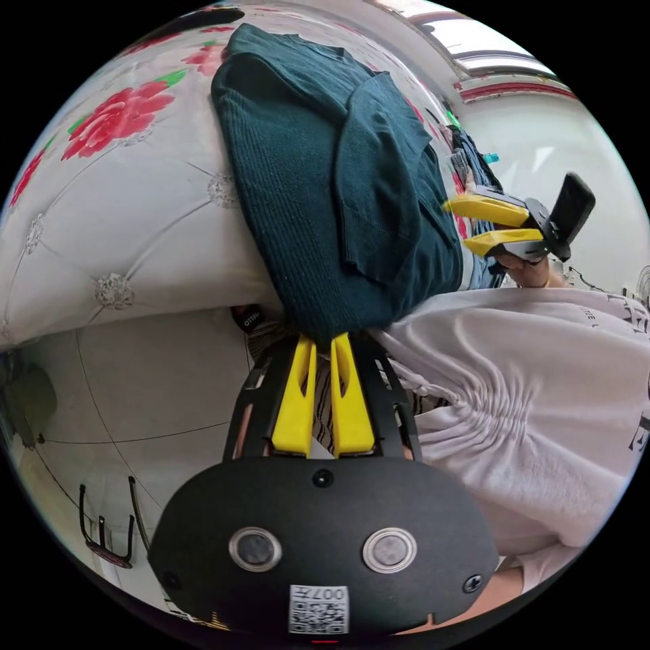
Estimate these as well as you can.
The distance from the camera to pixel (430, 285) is 28 cm.
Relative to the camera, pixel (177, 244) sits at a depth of 9 cm.
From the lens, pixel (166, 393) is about 63 cm away.
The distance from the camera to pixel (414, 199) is 17 cm.
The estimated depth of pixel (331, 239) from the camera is 15 cm.
